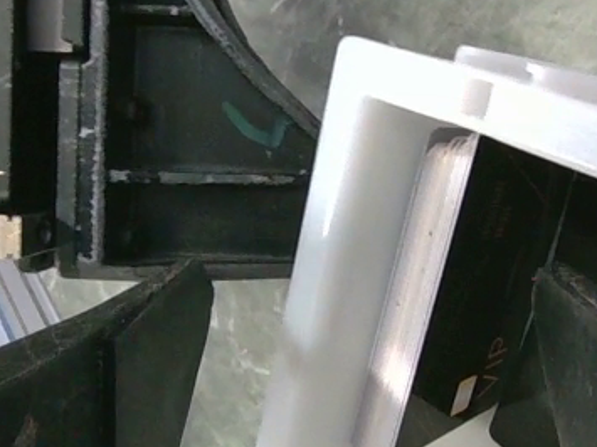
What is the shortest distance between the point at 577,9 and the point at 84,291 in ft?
1.070

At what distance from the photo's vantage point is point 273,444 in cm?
15.1

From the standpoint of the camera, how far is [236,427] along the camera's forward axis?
308 millimetres

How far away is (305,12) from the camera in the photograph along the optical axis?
25.1 cm

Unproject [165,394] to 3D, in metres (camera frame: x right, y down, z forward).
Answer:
(-0.024, 0.031, 0.126)

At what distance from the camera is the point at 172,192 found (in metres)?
0.163

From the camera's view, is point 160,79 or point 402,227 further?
point 160,79

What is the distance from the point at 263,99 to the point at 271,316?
0.138 m

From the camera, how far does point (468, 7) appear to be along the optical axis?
0.197 m

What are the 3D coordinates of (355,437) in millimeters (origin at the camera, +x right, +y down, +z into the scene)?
(14, 50, 156)

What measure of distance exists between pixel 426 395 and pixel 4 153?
106mm

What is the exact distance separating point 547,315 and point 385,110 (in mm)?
52

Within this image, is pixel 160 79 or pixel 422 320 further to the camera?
pixel 160 79

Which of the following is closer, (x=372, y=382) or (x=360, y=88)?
(x=360, y=88)

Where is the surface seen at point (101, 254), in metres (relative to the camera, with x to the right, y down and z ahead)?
(-0.043, 0.007, 0.155)

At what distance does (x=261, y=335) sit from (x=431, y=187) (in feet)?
0.554

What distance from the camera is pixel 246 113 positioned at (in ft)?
0.536

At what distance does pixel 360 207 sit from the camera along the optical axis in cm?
13.3

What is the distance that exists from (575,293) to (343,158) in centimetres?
5.0

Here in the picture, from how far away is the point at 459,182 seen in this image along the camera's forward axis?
0.131m

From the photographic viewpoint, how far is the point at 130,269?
6.15 inches
